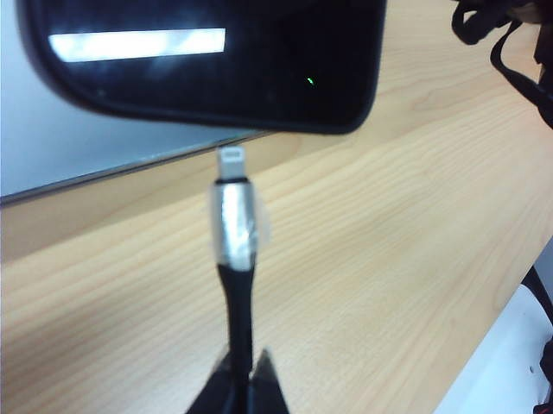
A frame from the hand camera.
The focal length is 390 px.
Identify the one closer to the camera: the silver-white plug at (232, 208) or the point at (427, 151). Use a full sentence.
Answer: For the silver-white plug at (232, 208) versus the point at (427, 151), closer to the camera is the silver-white plug at (232, 208).
